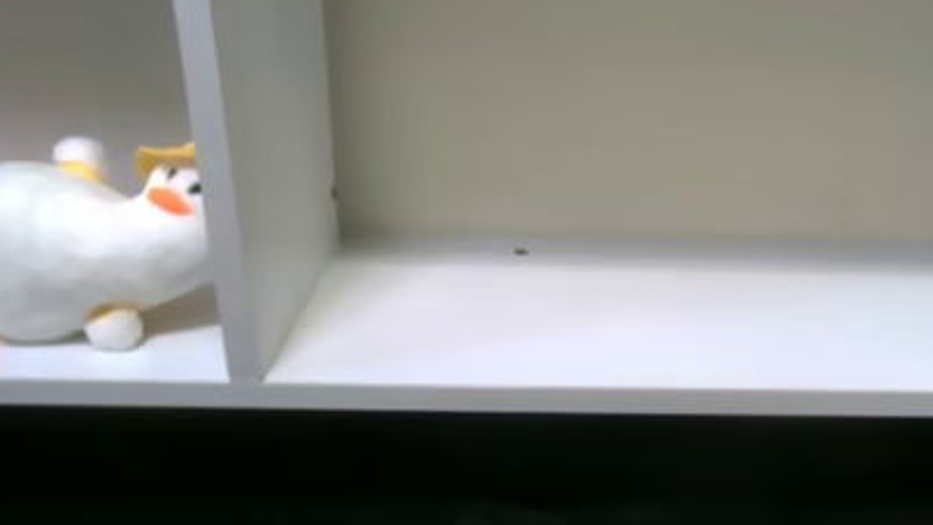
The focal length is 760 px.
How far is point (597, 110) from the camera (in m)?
0.452
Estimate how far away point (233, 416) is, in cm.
47.2
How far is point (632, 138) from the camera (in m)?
0.460
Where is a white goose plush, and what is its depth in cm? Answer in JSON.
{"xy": [68, 254], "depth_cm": 32.1}
